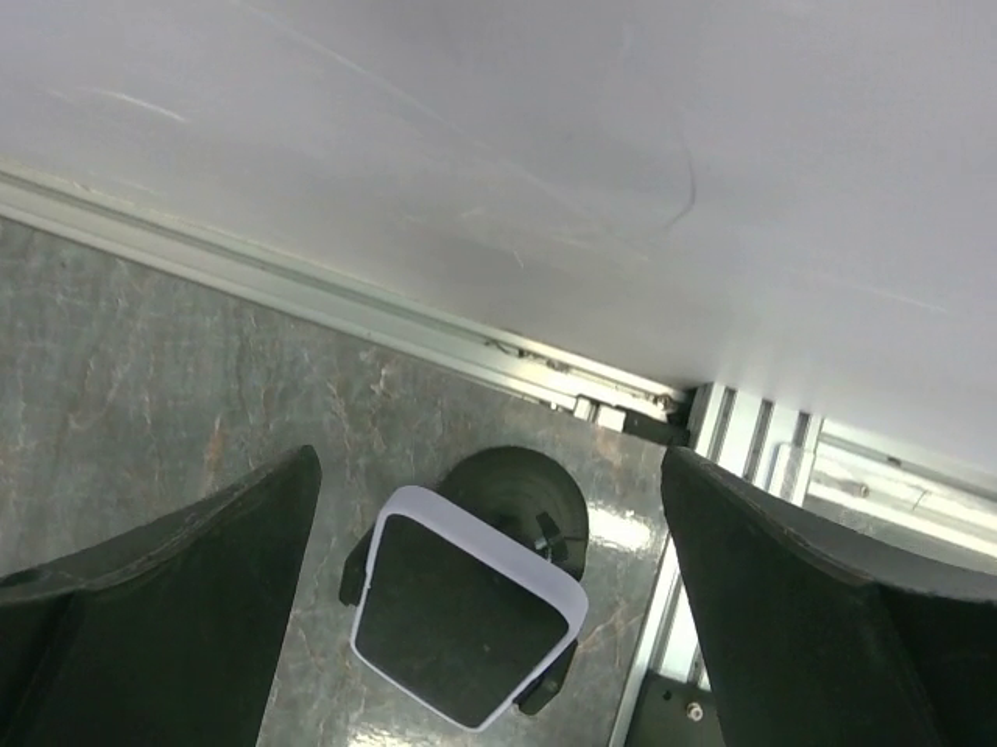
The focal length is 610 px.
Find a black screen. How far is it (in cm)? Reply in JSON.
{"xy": [468, 623], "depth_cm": 23.7}
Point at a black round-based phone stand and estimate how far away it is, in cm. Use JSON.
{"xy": [522, 486], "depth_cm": 42.9}
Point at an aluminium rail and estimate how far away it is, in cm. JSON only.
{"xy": [388, 321], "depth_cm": 46.6}
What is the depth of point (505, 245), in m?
0.321
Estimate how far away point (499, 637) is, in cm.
23.5
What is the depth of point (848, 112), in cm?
15.9
